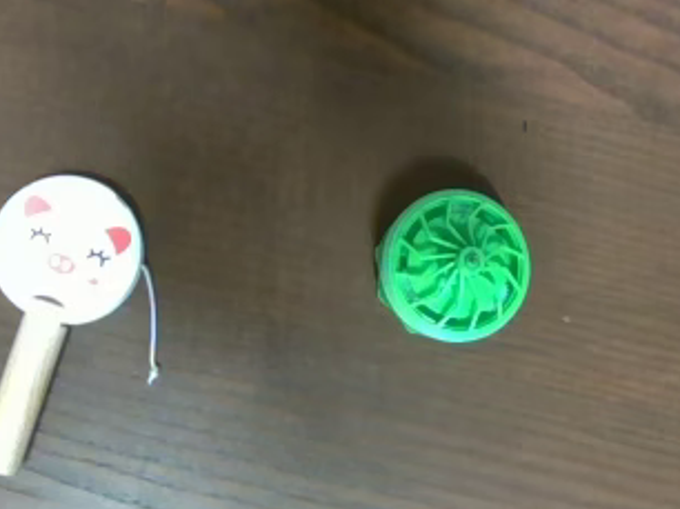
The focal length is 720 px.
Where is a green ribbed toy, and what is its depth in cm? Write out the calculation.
Location: (454, 256)
Edge pixels: (402, 215), (508, 320)
Span in the image = √((508 - 402)² + (320 - 215)²) = 149 px
Real span ≈ 5.1 cm
Depth = focal length × real span / span in the image = 720 × 5.1 / 149 = 24.6 cm
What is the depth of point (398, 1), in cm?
26.6
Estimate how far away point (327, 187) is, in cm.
26.3
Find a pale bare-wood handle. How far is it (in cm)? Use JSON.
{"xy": [38, 338], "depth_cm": 24.0}
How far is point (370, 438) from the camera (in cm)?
26.6
